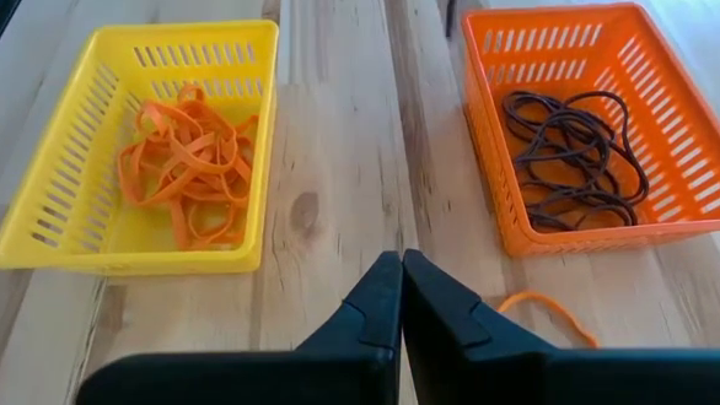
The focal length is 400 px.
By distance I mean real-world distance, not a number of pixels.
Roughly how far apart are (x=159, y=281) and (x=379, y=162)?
14.6cm

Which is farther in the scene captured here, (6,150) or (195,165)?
(6,150)

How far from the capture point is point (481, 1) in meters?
0.332

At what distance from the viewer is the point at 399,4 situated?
33.3 cm

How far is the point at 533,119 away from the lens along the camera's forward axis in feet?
0.871

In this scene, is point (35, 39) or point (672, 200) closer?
point (672, 200)

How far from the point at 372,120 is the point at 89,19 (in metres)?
0.262

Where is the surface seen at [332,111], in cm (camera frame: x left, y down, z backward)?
(1.9, -6.4, -27.9)

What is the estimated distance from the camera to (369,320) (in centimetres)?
6.5

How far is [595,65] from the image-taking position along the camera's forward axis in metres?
0.265

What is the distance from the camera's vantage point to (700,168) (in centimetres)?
19.9

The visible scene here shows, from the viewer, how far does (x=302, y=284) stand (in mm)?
220

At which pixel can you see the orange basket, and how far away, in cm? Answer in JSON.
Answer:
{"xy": [605, 125], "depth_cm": 25.9}

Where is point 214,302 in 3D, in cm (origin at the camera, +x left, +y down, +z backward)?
(7.8, 5.4, -21.6)

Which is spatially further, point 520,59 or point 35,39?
point 35,39

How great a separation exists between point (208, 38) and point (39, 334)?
188 millimetres

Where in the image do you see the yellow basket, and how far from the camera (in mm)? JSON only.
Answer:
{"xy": [138, 144], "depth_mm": 247}

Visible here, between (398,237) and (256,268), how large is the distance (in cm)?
8.2

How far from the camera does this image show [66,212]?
20.7 centimetres
